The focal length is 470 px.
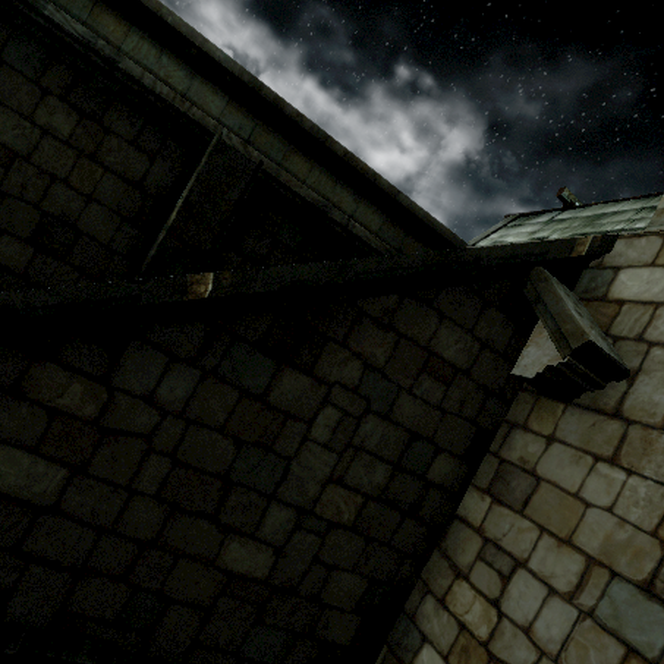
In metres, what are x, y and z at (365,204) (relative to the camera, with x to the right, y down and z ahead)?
(0.44, -1.72, 6.51)

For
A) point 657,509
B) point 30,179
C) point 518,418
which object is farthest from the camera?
point 30,179

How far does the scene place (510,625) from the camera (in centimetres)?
370

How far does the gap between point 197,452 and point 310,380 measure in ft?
3.56

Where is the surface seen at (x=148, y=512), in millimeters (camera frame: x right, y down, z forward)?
(-1441, 1419, 3548)

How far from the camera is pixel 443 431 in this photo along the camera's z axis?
4540 mm

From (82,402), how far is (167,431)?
0.65 meters

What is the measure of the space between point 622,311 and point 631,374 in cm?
66

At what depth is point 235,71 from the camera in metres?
5.54

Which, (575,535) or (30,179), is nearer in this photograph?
(575,535)

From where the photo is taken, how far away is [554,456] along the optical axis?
4.16 meters

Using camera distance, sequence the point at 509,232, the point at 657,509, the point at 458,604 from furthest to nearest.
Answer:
the point at 509,232 > the point at 458,604 > the point at 657,509

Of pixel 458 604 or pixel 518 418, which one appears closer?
pixel 458 604

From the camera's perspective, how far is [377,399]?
422cm

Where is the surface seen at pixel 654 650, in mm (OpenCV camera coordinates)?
(1996, 1982, 2938)

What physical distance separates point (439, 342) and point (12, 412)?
3.48m

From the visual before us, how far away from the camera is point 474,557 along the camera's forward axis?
4.27 m

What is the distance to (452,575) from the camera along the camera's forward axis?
14.3 ft

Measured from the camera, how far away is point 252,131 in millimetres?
5832

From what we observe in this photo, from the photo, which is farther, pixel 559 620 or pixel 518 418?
pixel 518 418

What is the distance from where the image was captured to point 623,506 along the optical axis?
3.51 m

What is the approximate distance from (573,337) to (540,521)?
1.55 m

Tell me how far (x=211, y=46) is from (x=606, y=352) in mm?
5164
